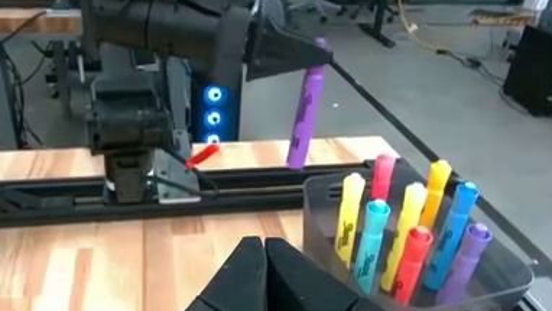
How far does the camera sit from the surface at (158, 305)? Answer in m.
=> 0.434 m
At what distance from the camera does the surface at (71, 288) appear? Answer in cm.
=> 44.0 cm
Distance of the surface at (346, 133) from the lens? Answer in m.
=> 2.798 m
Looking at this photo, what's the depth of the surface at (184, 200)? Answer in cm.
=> 55.6 cm
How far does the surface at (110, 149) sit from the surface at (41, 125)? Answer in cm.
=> 221.4 cm
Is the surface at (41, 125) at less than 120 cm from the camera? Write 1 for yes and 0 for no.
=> 0
